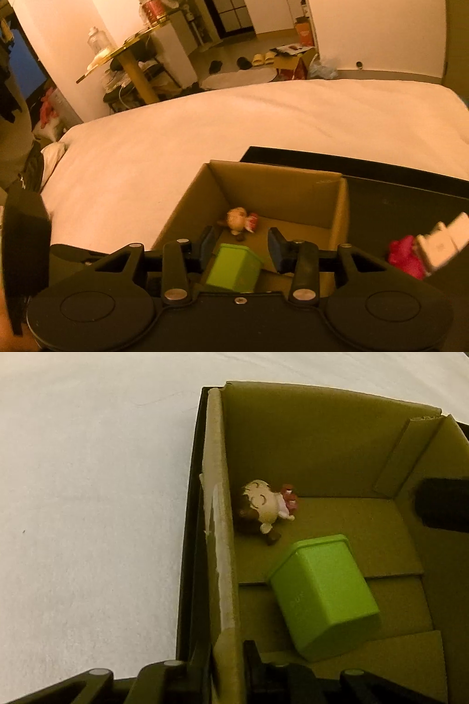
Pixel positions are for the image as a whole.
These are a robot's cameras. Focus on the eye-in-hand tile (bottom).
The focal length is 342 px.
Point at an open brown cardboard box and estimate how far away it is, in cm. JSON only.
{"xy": [227, 582], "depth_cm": 11.4}
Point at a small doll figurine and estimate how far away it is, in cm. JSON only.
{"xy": [264, 511], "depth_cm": 21.0}
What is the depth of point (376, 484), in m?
0.234
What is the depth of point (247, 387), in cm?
16.5
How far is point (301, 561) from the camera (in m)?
0.172
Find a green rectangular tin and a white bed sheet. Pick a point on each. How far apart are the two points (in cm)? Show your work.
Green rectangular tin: pixel (323, 596), depth ≈ 16.1 cm
White bed sheet: pixel (26, 490), depth ≈ 25.5 cm
Gap in the image plane ≈ 23.4 cm
Depth gap = 25.5 − 16.1 = 9.4 cm
Total distance = √(gap in the image plane² + depth gap²) = √(23.4² + 9.4²) = 25.2 cm
